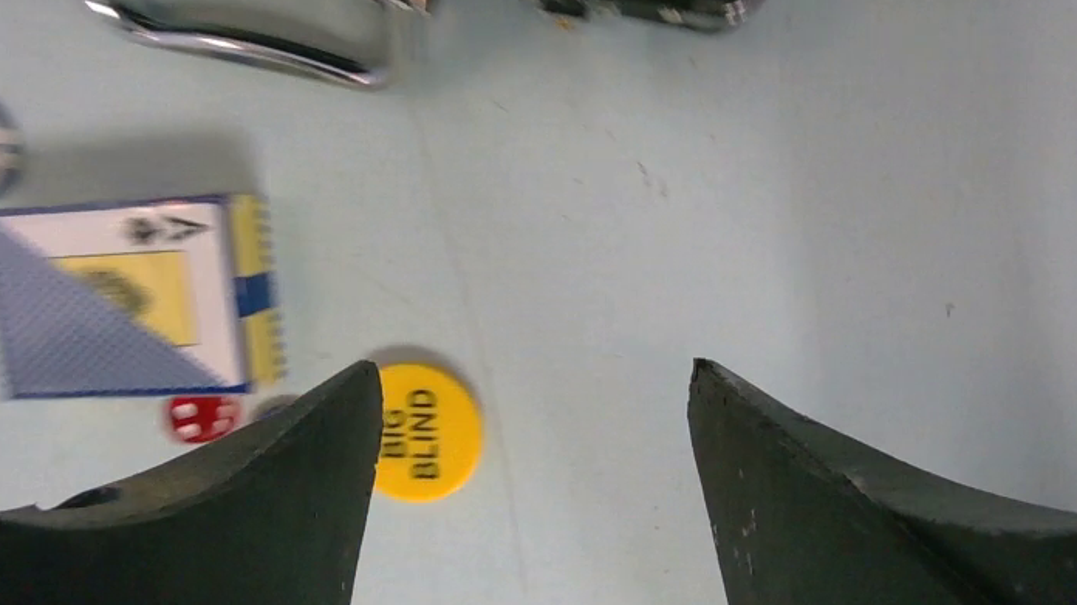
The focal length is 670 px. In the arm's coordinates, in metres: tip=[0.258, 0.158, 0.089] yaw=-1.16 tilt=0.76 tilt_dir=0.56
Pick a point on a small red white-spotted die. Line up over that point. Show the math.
Small red white-spotted die: pixel (200, 415)
Where the gripper would land: (566, 320)
Error right in the picture ≈ -0.125 m
Error up in the picture ≈ -0.034 m
Picture right, in the arm's axes = (cos(yaw), sin(yaw)) = (cos(-1.16), sin(-1.16)) = (0.399, -0.917)
Picture up, in the arm's axes = (-sin(yaw), cos(yaw)) = (0.917, 0.399)
Move = error right * picture right + error up * picture up = -0.125 * (0.399, -0.917) + (-0.034) * (0.917, 0.399) = (-0.081, 0.101) m
New position = tip + move = (0.258, 0.158) + (-0.081, 0.101) = (0.177, 0.259) m
Length of the move = sqrt((-0.081)^2 + 0.101^2) = 0.129 m
Lined up before moving (within 0.02 m)? 0.129 >= 0.02, so no
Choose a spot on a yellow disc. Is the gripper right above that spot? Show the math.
Yellow disc: pixel (432, 415)
Where the gripper would land: (566, 320)
Error right in the picture ≈ -0.045 m
Error up in the picture ≈ -0.034 m
Picture right, in the arm's axes = (cos(yaw), sin(yaw)) = (cos(-1.16), sin(-1.16)) = (0.399, -0.917)
Picture up, in the arm's axes = (-sin(yaw), cos(yaw)) = (0.917, 0.399)
Move = error right * picture right + error up * picture up = -0.045 * (0.399, -0.917) + (-0.034) * (0.917, 0.399) = (-0.049, 0.028) m
New position = tip + move = (0.258, 0.158) + (-0.049, 0.028) = (0.209, 0.186) m
Length of the move = sqrt((-0.049)^2 + 0.028^2) = 0.056 m
Lined up (within 0.02 m)? 0.056 >= 0.02, so no
